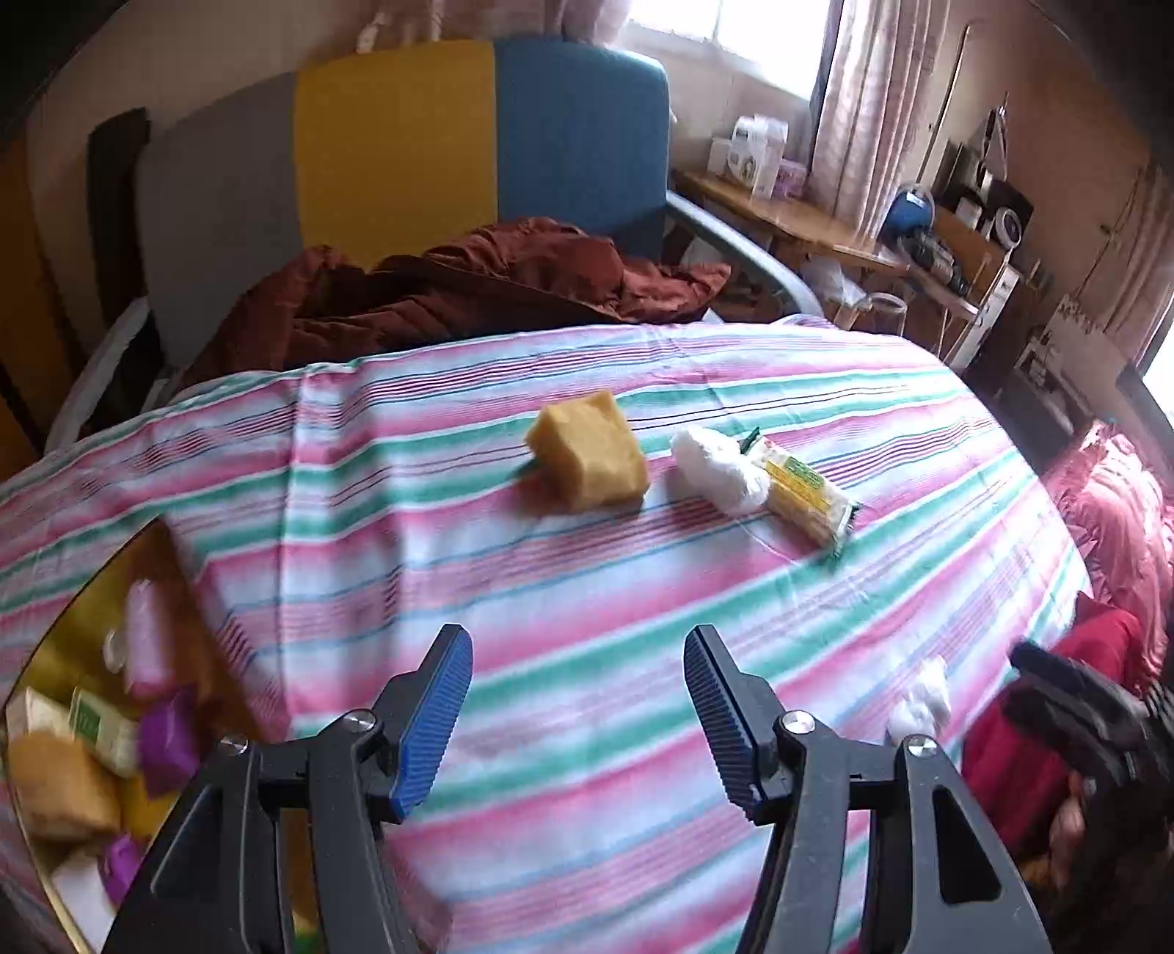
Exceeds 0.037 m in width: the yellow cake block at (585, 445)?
Yes.

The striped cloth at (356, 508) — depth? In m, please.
0.265 m.

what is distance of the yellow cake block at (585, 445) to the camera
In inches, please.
10.6 in.

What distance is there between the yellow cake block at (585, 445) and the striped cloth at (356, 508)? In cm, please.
15.0 cm.

